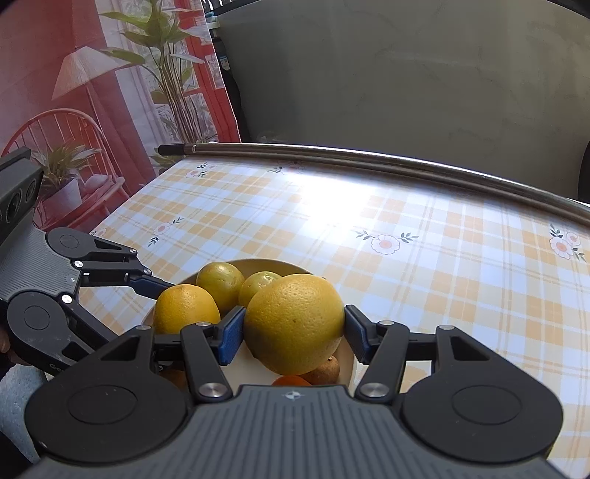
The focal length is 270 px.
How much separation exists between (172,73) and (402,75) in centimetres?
99.3

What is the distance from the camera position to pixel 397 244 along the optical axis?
0.28m

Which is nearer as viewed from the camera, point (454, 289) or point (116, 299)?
point (454, 289)

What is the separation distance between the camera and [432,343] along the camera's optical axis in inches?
3.13

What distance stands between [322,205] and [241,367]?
234 mm

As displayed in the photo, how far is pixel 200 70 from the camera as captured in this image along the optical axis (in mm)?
818

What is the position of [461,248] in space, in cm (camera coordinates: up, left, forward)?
(-0.6, -18.1, 25.6)

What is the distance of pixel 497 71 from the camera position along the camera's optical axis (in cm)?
75.9

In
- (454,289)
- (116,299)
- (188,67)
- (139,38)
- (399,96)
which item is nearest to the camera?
(454,289)

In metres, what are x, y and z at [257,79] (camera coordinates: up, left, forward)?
(0.993, 0.215, 1.453)

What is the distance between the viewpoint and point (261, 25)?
1179mm

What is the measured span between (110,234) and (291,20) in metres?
1.37

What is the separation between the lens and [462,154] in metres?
1.13

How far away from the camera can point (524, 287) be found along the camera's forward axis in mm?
200

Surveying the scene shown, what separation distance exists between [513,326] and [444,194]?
8.10 inches

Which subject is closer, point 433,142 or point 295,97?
point 433,142

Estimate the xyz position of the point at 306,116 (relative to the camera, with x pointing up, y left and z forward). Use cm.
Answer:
(73.6, -8.1, 148.2)

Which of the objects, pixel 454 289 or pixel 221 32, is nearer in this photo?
pixel 454 289

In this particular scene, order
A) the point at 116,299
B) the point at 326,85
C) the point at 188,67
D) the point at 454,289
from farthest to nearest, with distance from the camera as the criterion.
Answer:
the point at 326,85, the point at 188,67, the point at 116,299, the point at 454,289

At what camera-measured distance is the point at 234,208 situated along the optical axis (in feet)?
1.29

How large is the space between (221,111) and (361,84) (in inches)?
28.38

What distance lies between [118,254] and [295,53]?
4.806ft

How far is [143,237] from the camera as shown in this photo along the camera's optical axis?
1.271 ft
